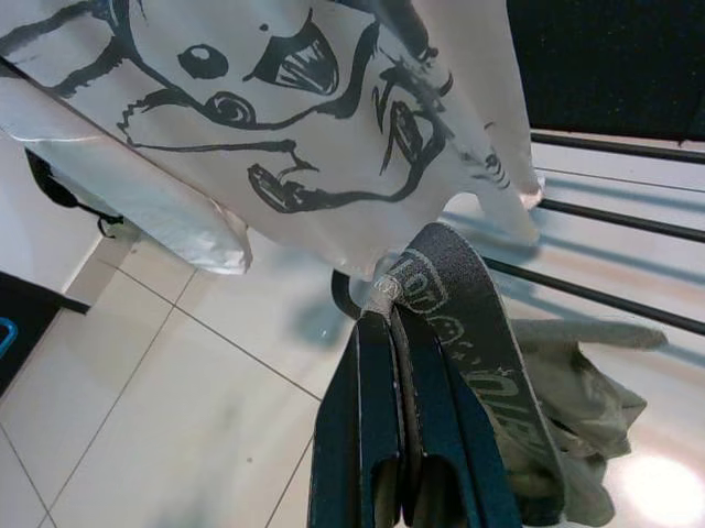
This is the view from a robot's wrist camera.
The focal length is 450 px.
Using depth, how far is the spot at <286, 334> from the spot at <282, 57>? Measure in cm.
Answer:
About 68.2 centimeters, straight-line.
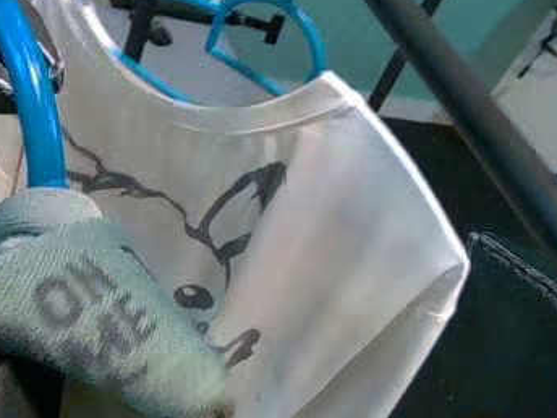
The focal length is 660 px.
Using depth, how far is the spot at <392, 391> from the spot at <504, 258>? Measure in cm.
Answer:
About 33.3 centimeters, straight-line.
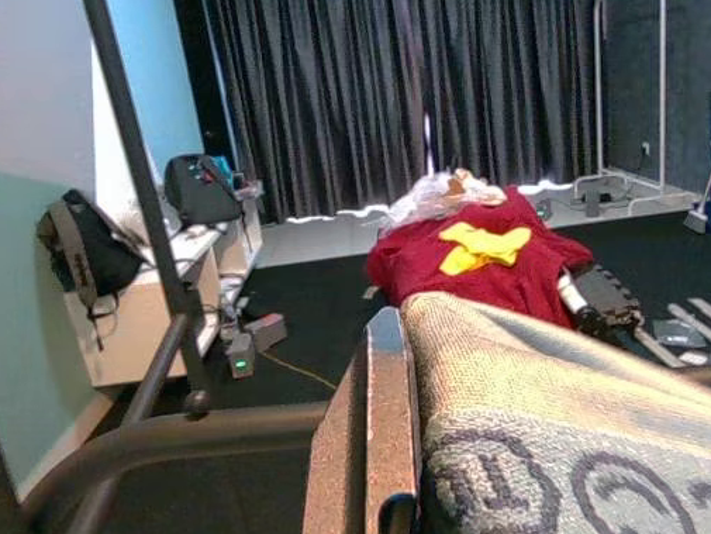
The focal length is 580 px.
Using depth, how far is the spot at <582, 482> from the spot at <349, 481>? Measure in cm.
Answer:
About 3.3 centimeters, straight-line.
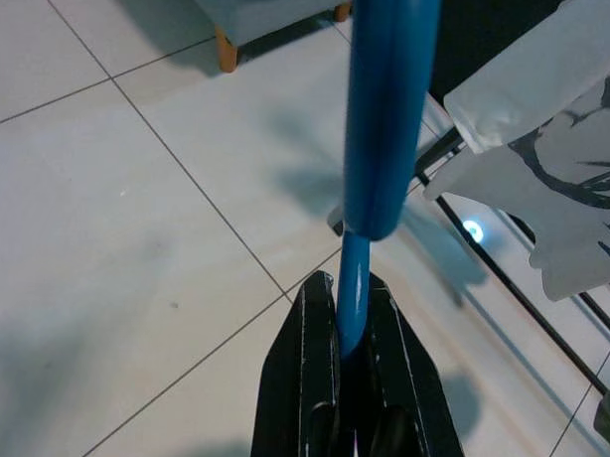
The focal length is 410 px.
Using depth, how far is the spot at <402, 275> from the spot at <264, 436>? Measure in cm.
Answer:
About 79.8 centimeters, straight-line.
